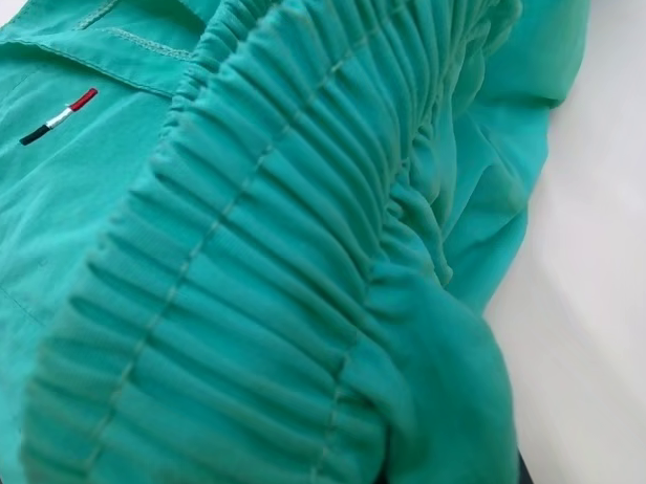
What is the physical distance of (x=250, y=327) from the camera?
0.065 meters

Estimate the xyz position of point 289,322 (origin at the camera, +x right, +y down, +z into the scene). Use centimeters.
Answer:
(-0.5, 1.3, 6.8)

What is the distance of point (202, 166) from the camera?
0.229 ft

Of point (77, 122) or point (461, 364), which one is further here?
point (77, 122)

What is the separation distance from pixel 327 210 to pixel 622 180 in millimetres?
147

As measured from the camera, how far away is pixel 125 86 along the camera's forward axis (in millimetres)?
164

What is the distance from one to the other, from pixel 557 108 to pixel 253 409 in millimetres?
172

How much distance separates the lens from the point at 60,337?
6.0cm

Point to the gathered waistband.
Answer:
(303, 231)

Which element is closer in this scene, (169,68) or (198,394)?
(198,394)

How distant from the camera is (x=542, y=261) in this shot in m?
0.151

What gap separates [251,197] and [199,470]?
0.043 metres

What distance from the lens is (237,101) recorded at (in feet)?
0.244

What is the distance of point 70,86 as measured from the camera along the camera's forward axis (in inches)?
6.42

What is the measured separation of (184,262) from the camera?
64 mm

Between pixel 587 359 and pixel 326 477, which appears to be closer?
pixel 326 477

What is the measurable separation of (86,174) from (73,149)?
13 mm

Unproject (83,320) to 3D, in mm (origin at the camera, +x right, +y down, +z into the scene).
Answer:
(-35, 12, 60)
